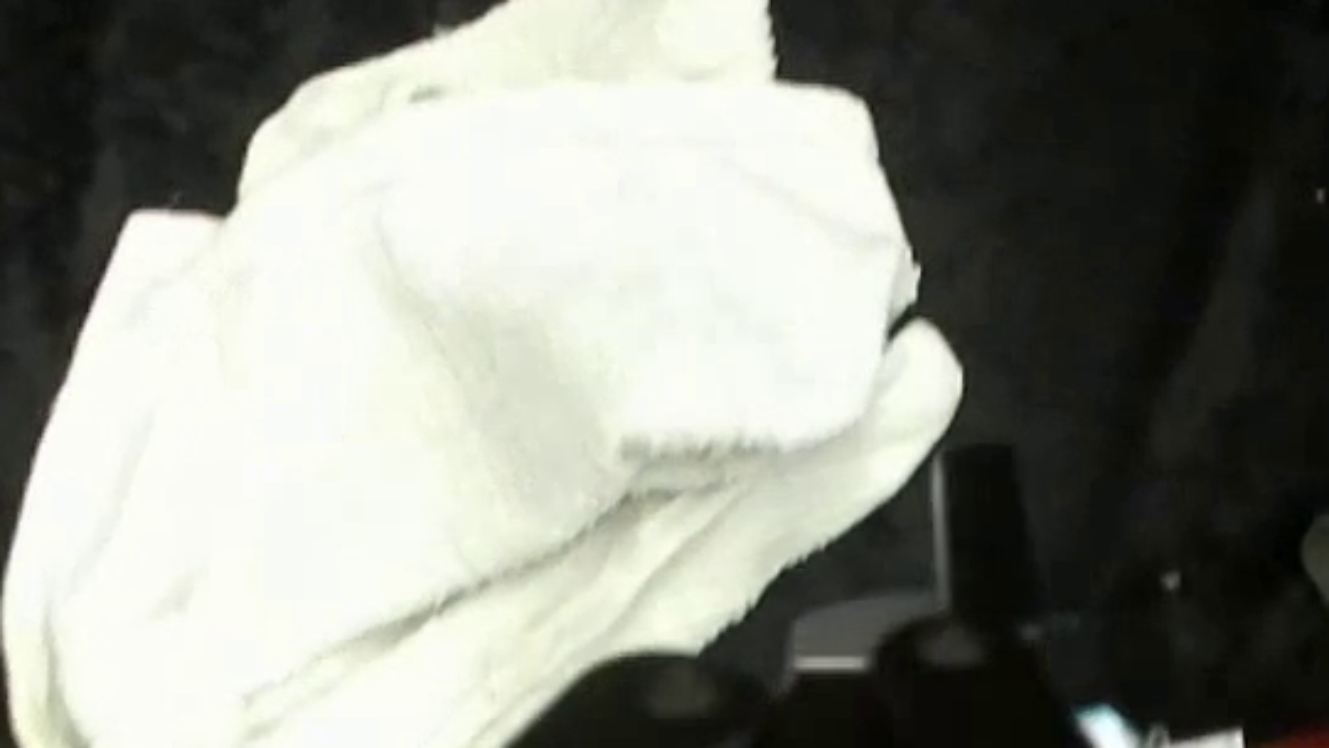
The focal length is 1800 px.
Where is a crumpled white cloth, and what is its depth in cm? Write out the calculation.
Location: (478, 380)
Opposite edges: (8, 714), (867, 109)
Size in pixels = √((867 − 8)² + (714 − 109)²) = 1051 px
Physical size ≈ 23.0 cm
Depth = focal length × physical size / size in pixels = 1800 × 23.0 / 1051 = 39.4 cm
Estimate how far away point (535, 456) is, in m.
0.357
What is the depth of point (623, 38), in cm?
40.9
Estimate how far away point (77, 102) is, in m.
0.417
